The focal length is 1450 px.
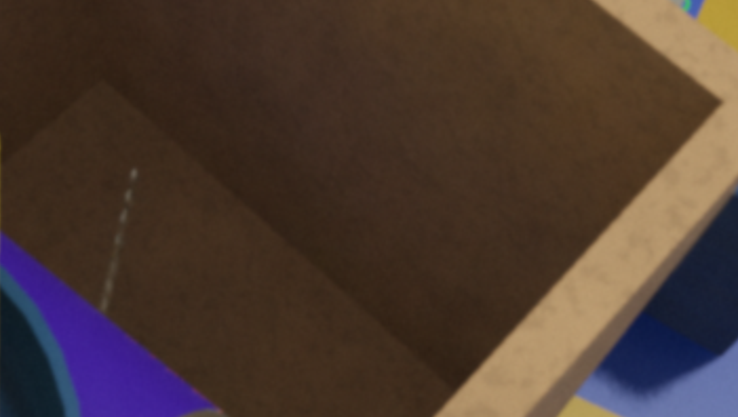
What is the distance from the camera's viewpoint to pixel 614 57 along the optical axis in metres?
0.276

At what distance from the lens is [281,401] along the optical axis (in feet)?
1.492

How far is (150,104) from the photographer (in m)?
0.478

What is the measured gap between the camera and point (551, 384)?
0.236 metres

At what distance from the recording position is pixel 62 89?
1.561ft

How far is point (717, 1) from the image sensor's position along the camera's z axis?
0.539 meters

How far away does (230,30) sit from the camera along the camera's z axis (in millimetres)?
392

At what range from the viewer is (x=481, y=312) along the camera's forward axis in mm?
404

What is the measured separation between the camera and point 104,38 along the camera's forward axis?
1.531 ft
